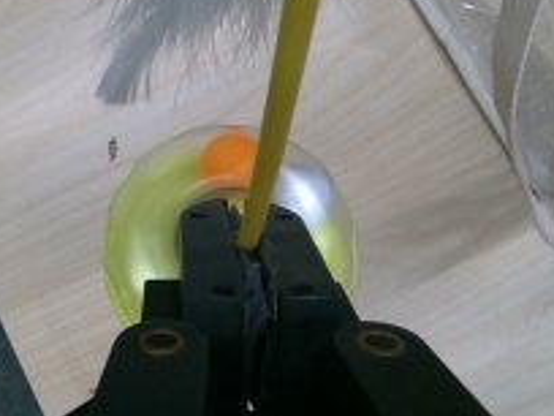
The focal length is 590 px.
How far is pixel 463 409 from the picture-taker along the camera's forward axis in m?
0.065

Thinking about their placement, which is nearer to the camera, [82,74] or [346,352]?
[346,352]

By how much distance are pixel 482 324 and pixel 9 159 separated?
0.310 meters

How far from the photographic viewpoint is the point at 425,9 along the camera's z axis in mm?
382

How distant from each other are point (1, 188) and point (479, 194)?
0.976ft

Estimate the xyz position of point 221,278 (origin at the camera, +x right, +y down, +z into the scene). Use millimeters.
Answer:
(-9, 11, 92)

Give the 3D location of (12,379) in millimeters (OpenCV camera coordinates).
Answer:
(-459, 298, 960)

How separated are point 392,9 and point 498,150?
0.108 metres

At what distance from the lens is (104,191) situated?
1.187ft

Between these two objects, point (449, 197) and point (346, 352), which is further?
point (449, 197)

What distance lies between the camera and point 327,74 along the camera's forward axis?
377 mm

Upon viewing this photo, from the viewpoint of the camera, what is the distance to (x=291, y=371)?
0.277 ft

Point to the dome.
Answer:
(145, 232)

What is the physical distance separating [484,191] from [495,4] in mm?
115

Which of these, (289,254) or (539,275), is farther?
(539,275)

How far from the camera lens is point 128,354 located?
0.071 m

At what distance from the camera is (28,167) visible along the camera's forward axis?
358 mm

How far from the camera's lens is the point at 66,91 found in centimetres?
36.3
